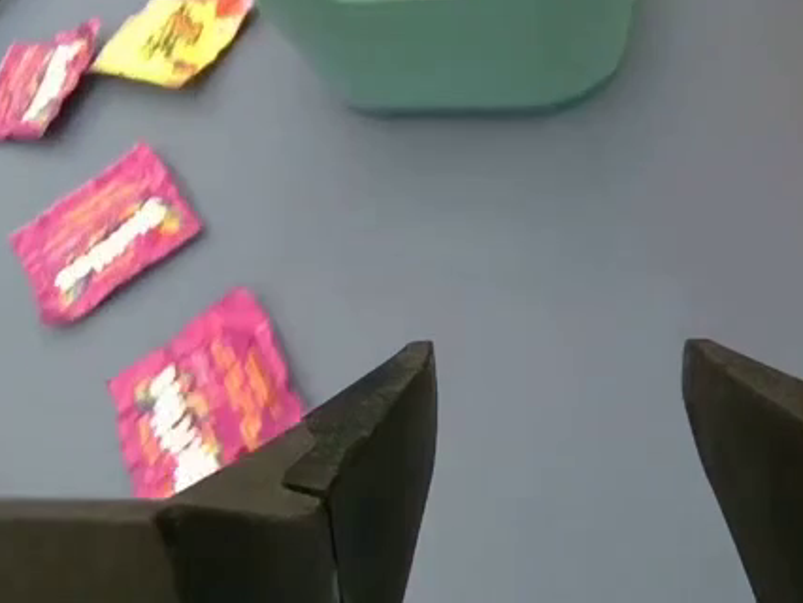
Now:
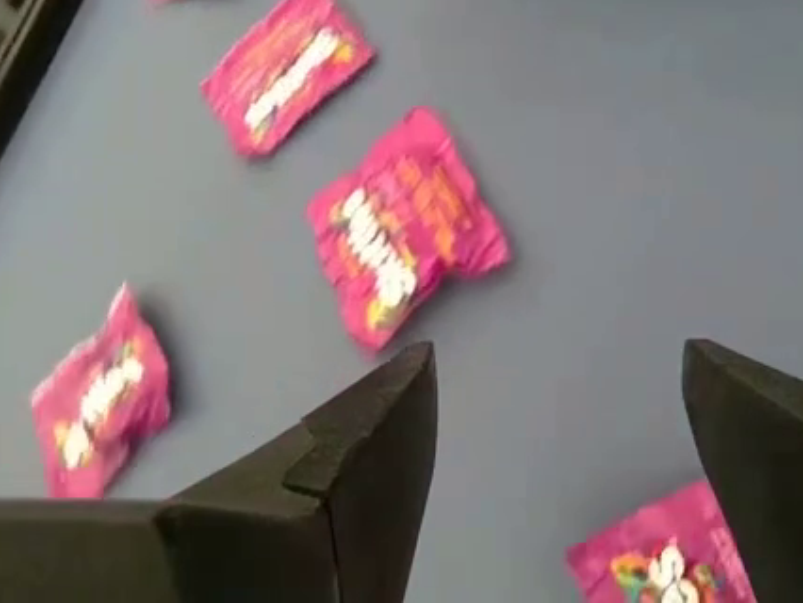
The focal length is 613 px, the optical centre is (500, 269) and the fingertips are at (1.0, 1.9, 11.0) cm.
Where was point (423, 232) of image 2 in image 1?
[230, 418]
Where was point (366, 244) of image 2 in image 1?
[170, 427]
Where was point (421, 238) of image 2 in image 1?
[227, 424]
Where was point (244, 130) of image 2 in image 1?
[52, 292]
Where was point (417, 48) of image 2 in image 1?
[245, 227]
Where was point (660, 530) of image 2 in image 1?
out of view
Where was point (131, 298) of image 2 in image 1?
out of view
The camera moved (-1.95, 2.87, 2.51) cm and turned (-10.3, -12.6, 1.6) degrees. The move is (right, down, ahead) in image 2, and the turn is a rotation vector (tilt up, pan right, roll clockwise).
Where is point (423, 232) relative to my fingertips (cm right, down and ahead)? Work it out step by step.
Match in image 1: (230, 418)
Lens distortion: small
With the camera's turn undone = (230, 418) rotated by (10.3, 12.6, -1.6) degrees = (386, 304)
Parallax in y = 304 - 232 = 72 px
Pixels from centre = 304 - 269 = 35 px
Depth = (focal length * move down - pixels from centre * move ahead) / parallax = (613 * 2.87 - 35 * 2.51) / 72 = (1759.31 - 87.85) / 72 = 1671.46 / 72 = 23.2 cm
Right of the camera = (x - centre x) * depth / focal length = (423 - 500) * 23.2 / 613 = -2.9 cm
Down from the camera = (y - centre y) * depth / focal length = (232 - 269) * 23.2 / 613 = -1.4 cm
From the fingertips = (right, down, depth) - fingertips = (-2.9, -1.4, 23.2) - (1.0, 1.9, 11.0) = (-3.9, -3.3, 12.2) cm
If I closed now, would that point be between the fingertips? no
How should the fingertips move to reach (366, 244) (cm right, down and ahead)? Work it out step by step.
Match in image 1: (170, 427)
Lens distortion: small
With the camera's turn undone = (170, 427) rotated by (10.3, 12.6, -1.6) degrees = (337, 311)
Parallax in y = 311 - 244 = 67 px
Pixels from centre = 311 - 269 = 42 px
Depth = (focal length * move down - pixels from centre * move ahead) / parallax = (613 * 2.87 - 42 * 2.51) / 67 = (1759.31 - 105.42) / 67 = 1653.89 / 67 = 24.7 cm
Right of the camera = (x - centre x) * depth / focal length = (366 - 500) * 24.7 / 613 = -5.4 cm
Down from the camera = (y - centre y) * depth / focal length = (244 - 269) * 24.7 / 613 = -1.0 cm
From the fingertips = (right, down, depth) - fingertips = (-5.4, -1.0, 24.7) - (1.0, 1.9, 11.0) = (-6.4, -2.9, 13.7) cm
If I closed now, would that point be between the fingertips? no
